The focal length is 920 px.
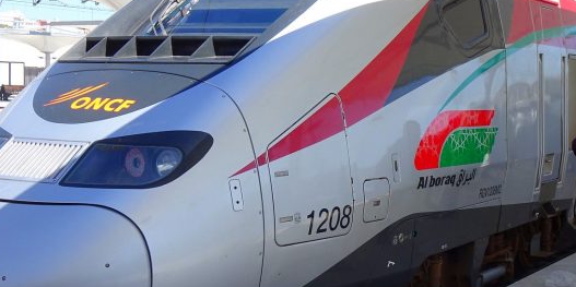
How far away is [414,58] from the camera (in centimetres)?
549

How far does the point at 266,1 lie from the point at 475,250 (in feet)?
7.80

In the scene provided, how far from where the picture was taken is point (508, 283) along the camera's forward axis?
310 inches

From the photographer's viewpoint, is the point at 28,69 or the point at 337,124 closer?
the point at 337,124

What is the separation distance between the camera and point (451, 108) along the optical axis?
571 centimetres

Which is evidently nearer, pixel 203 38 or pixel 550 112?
pixel 203 38

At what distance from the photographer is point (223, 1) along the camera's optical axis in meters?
5.72

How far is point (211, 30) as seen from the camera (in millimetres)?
5502

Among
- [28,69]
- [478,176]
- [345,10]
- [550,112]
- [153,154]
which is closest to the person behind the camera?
[153,154]

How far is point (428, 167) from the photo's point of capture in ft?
18.1

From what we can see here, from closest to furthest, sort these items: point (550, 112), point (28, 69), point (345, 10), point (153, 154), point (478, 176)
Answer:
1. point (153, 154)
2. point (345, 10)
3. point (478, 176)
4. point (550, 112)
5. point (28, 69)

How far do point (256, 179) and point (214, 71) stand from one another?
0.64 m

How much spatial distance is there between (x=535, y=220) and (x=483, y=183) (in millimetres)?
1792

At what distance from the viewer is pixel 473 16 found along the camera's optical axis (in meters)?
6.09

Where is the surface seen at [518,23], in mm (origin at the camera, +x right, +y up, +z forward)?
(1697, 887, 6697)

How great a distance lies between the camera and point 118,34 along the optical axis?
19.7 feet

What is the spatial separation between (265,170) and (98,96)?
1.02 metres

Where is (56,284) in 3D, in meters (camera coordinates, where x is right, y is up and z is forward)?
(-0.98, -0.60, 4.02)

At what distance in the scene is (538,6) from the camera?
7097mm

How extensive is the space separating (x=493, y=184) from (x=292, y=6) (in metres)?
2.08

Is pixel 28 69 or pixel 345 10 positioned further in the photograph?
pixel 28 69

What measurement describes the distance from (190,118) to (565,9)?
4444 millimetres

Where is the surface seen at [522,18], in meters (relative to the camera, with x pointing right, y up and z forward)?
(1.75, 0.94, 6.78)
